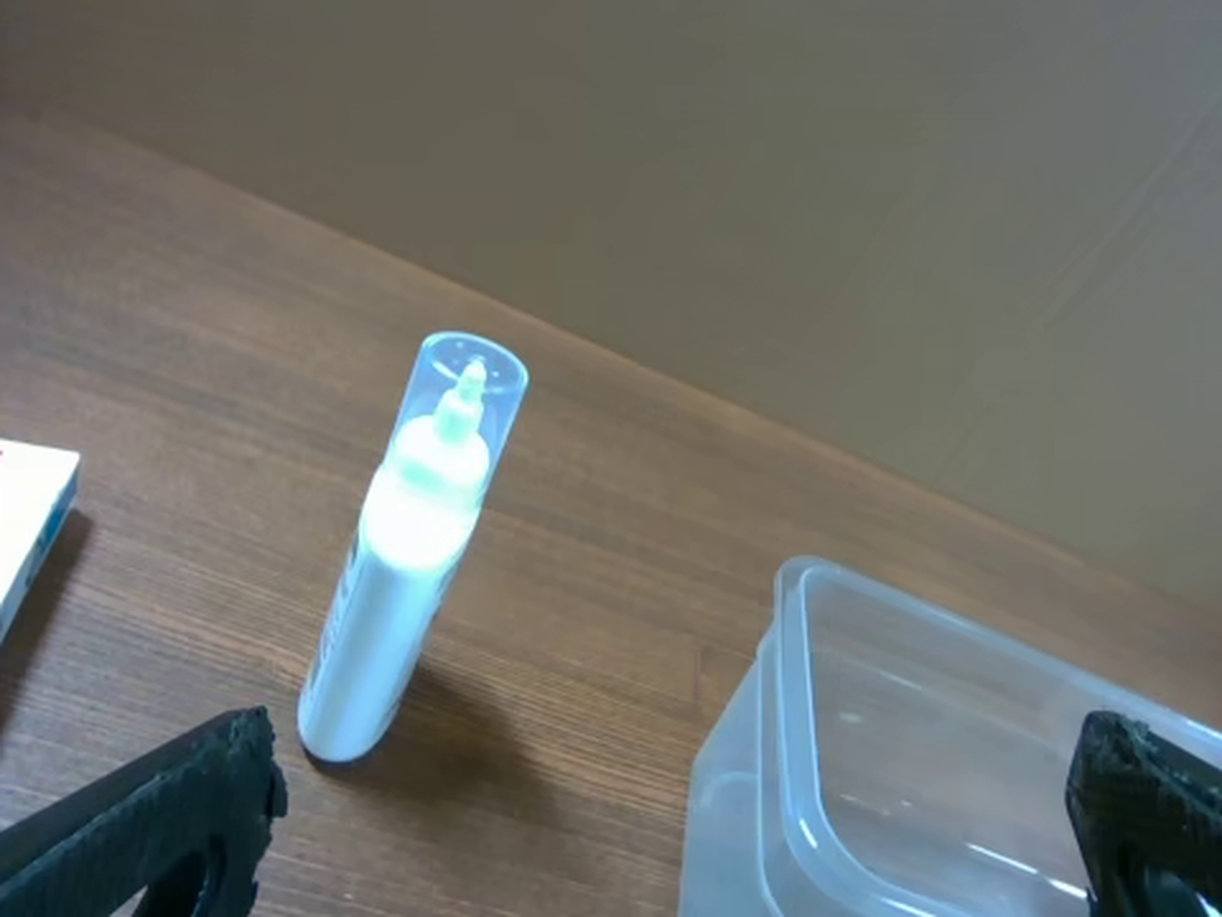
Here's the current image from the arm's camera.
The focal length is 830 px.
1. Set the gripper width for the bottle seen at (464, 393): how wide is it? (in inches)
Roughly 1.0 in.
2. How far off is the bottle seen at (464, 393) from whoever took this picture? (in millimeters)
Roughly 221 mm.
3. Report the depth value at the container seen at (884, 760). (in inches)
Roughly 12.4 in.
